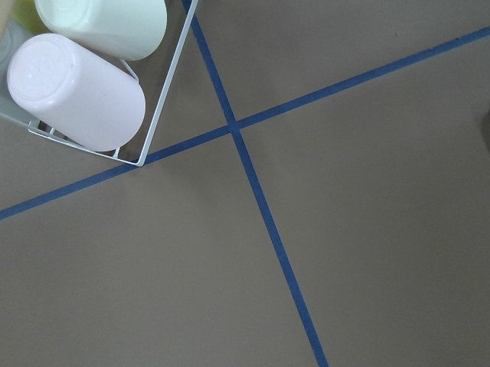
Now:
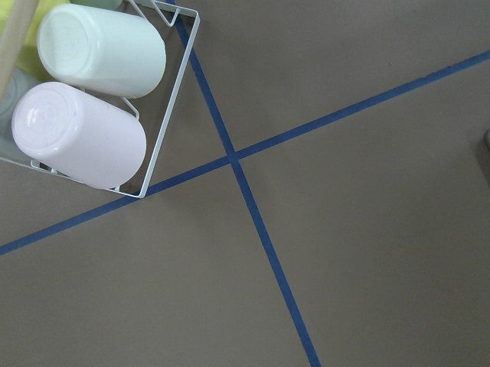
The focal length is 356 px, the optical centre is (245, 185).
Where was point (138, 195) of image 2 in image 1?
[136, 162]
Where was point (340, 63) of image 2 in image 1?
[345, 33]
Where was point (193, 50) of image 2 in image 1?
[195, 15]
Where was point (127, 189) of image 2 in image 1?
[126, 157]
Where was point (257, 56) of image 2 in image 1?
[261, 24]
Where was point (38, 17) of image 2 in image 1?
out of view
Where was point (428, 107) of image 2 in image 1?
[434, 79]
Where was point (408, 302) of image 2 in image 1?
[407, 275]
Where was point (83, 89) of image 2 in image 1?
[80, 44]
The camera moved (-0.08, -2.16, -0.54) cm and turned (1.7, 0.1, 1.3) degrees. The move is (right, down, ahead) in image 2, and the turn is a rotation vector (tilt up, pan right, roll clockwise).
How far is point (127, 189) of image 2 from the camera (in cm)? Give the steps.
Same point in image 1: (126, 157)
Lens distortion: small
Without the rotation = (126, 157) rotated by (-1.7, -0.1, -1.3) degrees = (125, 170)
Disparity in y = 170 − 189 = -19 px
Pixels from centre = 170 − 185 = -15 px
Depth = (focal length × move down − pixels from centre × move ahead) / disparity = (356 × (-2.16) − (-15) × (-0.54)) / (-19) = (-768.96 − 8.1) / (-19) = -777.06 / (-19) = 40.9 cm
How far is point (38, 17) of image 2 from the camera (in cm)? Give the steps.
Same point in image 1: out of view, so can't triangulate
Estimated depth ≈ 27.2 cm
